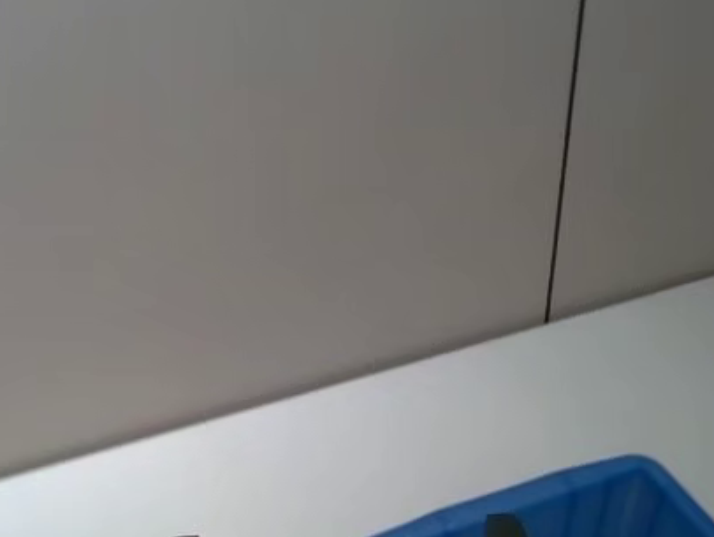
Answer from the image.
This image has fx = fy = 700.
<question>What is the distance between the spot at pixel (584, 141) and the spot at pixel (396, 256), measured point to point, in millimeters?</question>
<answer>Around 171 mm.</answer>
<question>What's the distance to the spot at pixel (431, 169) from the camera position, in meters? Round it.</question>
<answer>Around 0.51 m.</answer>
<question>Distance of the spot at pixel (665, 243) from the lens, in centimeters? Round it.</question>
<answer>Around 63 cm.</answer>
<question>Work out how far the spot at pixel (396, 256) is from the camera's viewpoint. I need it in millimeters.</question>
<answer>Around 532 mm.</answer>
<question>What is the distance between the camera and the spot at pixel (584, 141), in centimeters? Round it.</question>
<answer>Around 55 cm.</answer>
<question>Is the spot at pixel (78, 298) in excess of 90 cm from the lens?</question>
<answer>Nope.</answer>
